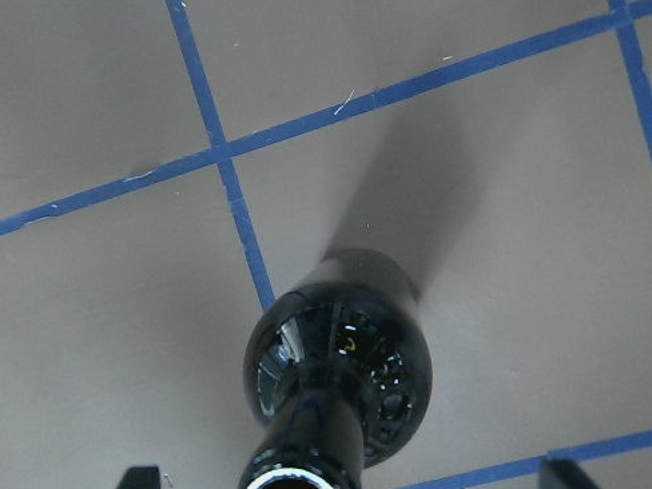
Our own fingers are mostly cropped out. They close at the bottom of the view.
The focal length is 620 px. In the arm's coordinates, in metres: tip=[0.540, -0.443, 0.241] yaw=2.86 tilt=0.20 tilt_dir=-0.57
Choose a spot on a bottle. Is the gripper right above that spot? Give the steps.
Bottle: at (336, 389)
Spot straight below the gripper: (348, 467)
Error right in the picture ≈ -0.010 m
Error up in the picture ≈ 0.009 m
Picture right, in the arm's axes = (cos(yaw), sin(yaw)) = (cos(2.86), sin(2.86)) = (-0.961, 0.278)
Picture up, in the arm's axes = (-sin(yaw), cos(yaw)) = (-0.278, -0.961)
Move = error right × picture right + error up × picture up = -0.010 × (-0.961, 0.278) + 0.009 × (-0.278, -0.961) = (0.007, -0.011) m
New position = tip + move = (0.540, -0.443) + (0.007, -0.011) = (0.547, -0.454) m
Length of the move = √(0.007² + (-0.011)²) = 0.013 m
Lined up (within 0.02 m)? 0.013 < 0.02, so yes
